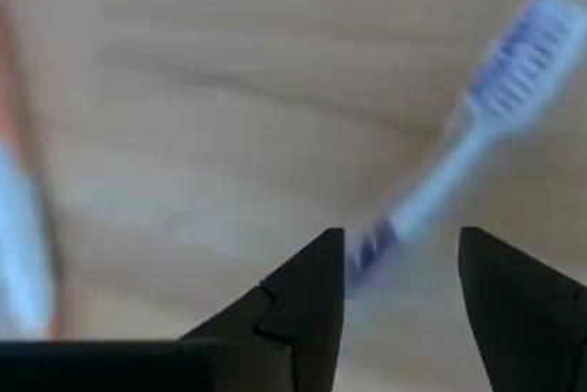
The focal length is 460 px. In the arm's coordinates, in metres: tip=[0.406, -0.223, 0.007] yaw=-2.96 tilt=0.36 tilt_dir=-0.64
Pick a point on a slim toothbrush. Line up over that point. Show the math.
Slim toothbrush: at (12, 235)
Spot straight below the gripper: (404, 234)
Gap right in the image ≈ -0.122 m
Gap up in the image ≈ -0.007 m
Image right, in the arm's axes = (cos(yaw), sin(yaw)) = (cos(-2.96), sin(-2.96)) = (-0.984, -0.181)
Image up, in the arm's axes = (-sin(yaw), cos(yaw)) = (0.181, -0.984)
Move = gap right · image right + gap up · image up = -0.122 · (-0.984, -0.181) + (-0.007) · (0.181, -0.984) = (0.119, 0.029) m
Target = tip + move = (0.406, -0.223) + (0.119, 0.029) = (0.525, -0.194) m
Distance to move = √(0.119² + 0.029²) = 0.122 m
Already lined up (within 0.02 m)? 0.122 ≥ 0.02, so no
